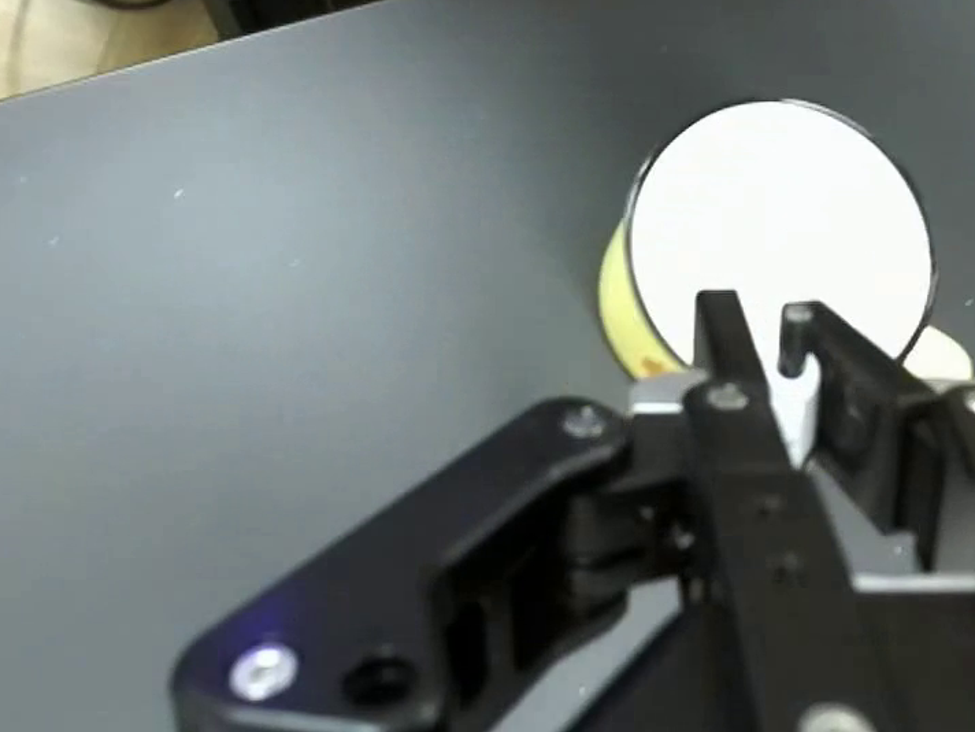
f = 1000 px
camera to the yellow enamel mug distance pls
About 293 mm

